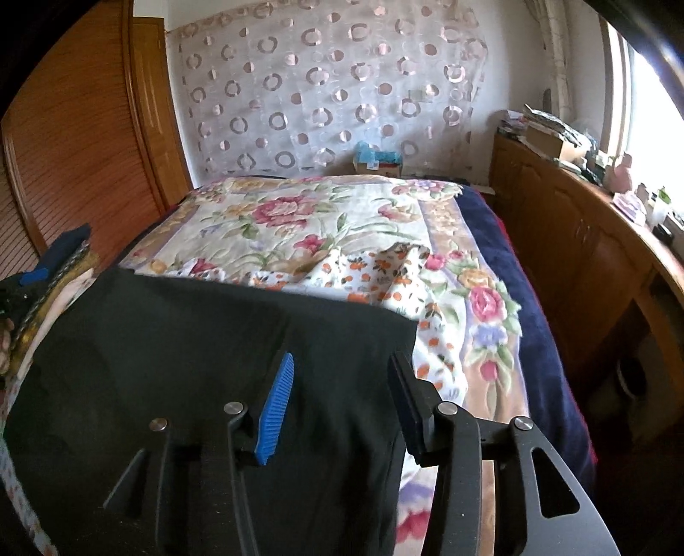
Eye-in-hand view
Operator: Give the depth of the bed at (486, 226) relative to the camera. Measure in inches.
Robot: Depth: 35 in.
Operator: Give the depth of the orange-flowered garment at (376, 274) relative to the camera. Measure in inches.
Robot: Depth: 28 in.
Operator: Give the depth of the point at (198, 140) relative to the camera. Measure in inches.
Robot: Depth: 65 in.
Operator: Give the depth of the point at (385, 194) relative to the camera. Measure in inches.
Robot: Depth: 43 in.
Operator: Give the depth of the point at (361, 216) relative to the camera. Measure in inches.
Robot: Depth: 38 in.
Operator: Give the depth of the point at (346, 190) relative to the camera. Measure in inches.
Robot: Depth: 45 in.
